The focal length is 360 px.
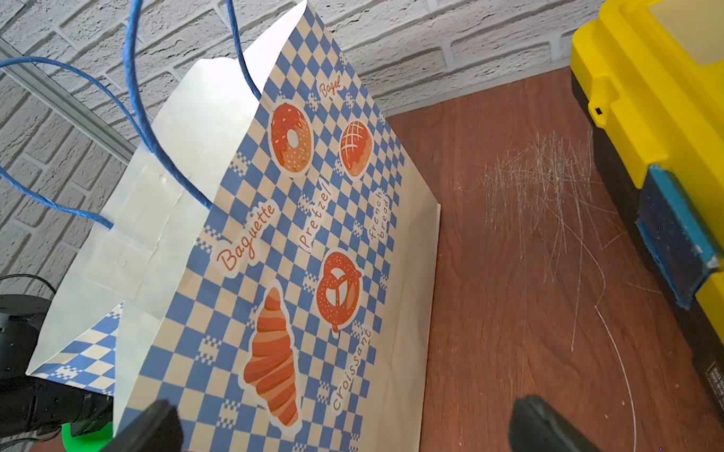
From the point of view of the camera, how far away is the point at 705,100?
19.7 cm

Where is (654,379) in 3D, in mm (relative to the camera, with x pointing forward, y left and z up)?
(288, -226, -111)

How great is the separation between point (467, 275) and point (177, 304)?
311 mm

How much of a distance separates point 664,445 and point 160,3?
2.517 feet

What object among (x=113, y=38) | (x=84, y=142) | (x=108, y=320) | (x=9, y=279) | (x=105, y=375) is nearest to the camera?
(x=108, y=320)

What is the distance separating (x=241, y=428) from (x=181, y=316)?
6.4 centimetres

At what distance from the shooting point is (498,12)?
482 mm

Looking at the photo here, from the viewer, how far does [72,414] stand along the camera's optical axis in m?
0.400

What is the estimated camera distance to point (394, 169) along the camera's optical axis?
0.364 m

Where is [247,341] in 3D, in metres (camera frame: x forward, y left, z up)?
(0.195, 0.063, -0.059)

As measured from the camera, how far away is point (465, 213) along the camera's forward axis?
0.441 m

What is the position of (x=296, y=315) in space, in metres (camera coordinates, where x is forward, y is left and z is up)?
(0.227, 0.042, -0.053)

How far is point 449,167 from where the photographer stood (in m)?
0.487

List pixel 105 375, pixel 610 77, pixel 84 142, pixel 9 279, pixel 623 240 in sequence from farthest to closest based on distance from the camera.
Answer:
1. pixel 84 142
2. pixel 9 279
3. pixel 623 240
4. pixel 610 77
5. pixel 105 375

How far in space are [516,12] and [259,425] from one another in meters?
0.531

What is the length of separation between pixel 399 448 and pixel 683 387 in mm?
220

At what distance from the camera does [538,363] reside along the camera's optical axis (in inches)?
12.93

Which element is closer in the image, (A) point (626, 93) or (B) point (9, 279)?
(A) point (626, 93)

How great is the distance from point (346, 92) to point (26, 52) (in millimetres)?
780

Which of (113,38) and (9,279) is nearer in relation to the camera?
(113,38)

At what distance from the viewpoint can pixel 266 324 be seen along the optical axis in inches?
8.18

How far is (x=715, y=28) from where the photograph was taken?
0.219 m

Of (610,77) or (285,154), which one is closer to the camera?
(285,154)
